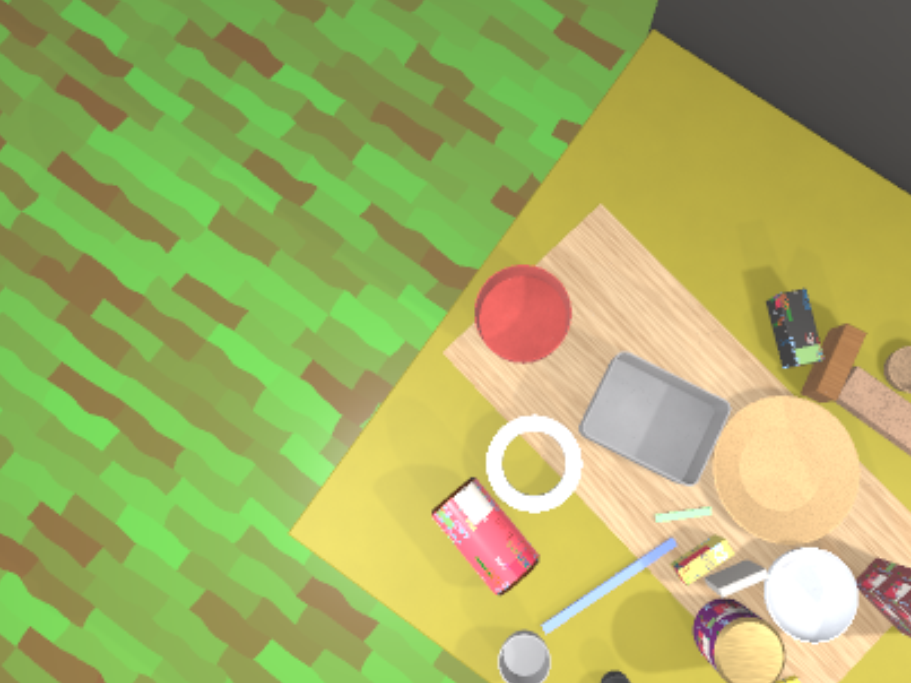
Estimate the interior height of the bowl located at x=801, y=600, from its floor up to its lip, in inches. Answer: 1.7
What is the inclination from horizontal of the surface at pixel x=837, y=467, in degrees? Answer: 31
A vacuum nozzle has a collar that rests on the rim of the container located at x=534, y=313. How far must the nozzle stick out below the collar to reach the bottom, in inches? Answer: 1.9
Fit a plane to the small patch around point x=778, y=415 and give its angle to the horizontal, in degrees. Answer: 30
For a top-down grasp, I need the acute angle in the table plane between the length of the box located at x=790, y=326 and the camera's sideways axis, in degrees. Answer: 79
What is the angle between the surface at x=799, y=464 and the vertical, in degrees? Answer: 90
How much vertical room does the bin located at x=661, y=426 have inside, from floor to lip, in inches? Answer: 2.8
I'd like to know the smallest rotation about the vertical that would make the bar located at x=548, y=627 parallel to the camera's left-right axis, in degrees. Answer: 32
